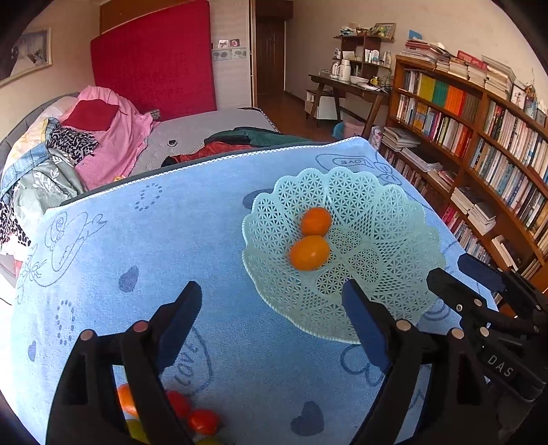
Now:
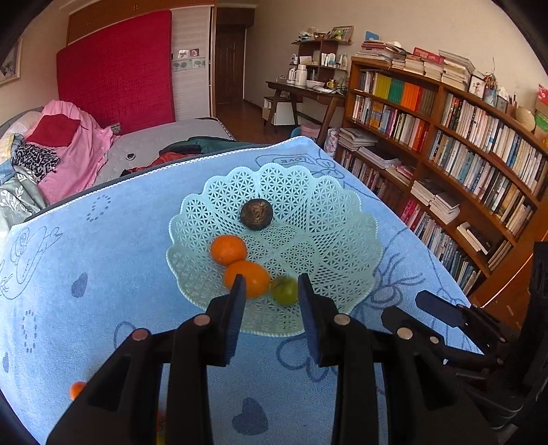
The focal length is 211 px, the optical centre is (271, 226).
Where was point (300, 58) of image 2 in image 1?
[343, 53]
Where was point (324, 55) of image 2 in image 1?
[367, 51]
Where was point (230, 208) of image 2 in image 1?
[298, 210]
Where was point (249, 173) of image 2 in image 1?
[319, 175]
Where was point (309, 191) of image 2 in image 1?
[375, 198]
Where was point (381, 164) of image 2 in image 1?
[423, 167]
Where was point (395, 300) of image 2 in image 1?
[444, 312]
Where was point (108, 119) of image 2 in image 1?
[146, 105]
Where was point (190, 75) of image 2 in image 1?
[231, 64]
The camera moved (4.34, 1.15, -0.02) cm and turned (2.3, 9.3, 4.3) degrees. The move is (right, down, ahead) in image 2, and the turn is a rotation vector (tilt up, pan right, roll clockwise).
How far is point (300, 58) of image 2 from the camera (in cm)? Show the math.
In image 1: (343, 53)
Lens distortion: too large to triangulate
Estimated depth ≈ 190.8 cm
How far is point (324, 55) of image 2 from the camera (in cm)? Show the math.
In image 1: (367, 51)
Lens distortion: too large to triangulate
Estimated depth ≈ 155.0 cm
